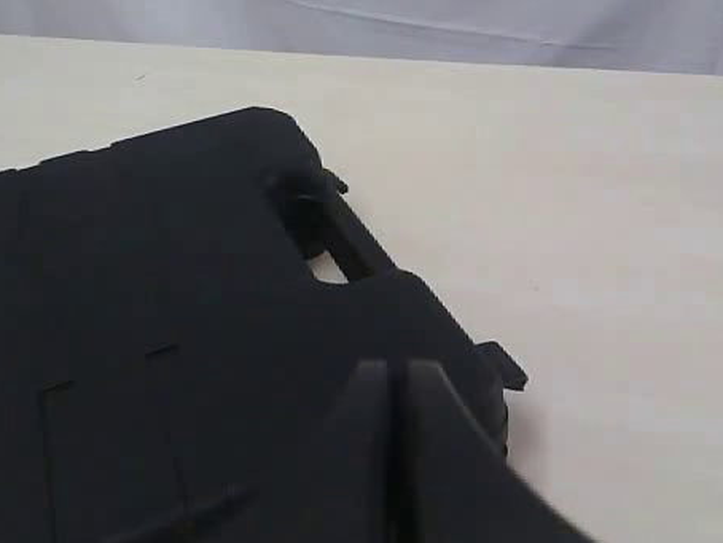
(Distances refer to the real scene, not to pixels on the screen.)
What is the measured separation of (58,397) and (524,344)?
211mm

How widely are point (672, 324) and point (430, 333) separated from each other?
0.510ft

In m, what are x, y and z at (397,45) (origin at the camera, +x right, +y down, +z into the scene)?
(0.048, -0.306, 1.044)

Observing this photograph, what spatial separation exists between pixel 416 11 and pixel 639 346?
0.740 meters

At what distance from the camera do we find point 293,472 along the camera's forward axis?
0.084 meters

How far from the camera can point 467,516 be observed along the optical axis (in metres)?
0.075

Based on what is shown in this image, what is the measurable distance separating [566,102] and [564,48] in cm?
45.0

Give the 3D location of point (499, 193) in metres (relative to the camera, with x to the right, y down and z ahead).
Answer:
(0.088, -0.050, 0.497)

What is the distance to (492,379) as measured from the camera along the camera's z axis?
0.932 ft

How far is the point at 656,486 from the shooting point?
31.7 centimetres

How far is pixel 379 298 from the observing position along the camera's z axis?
0.320 metres

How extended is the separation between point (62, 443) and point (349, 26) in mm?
866

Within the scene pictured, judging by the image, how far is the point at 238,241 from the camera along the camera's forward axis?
14.16 inches

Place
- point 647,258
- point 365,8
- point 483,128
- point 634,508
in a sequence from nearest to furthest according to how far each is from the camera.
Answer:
point 634,508 → point 647,258 → point 483,128 → point 365,8

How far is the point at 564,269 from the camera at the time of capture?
42.9cm

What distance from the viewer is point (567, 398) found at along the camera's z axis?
0.355 metres

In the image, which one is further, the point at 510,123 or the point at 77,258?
the point at 510,123

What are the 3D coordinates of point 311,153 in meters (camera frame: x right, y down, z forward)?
(-0.027, -0.064, 0.426)

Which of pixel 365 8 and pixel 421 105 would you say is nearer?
pixel 421 105

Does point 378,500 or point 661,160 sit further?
point 661,160

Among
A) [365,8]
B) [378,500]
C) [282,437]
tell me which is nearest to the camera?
[378,500]

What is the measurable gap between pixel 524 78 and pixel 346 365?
0.419 m

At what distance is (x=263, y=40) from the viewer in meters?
1.075
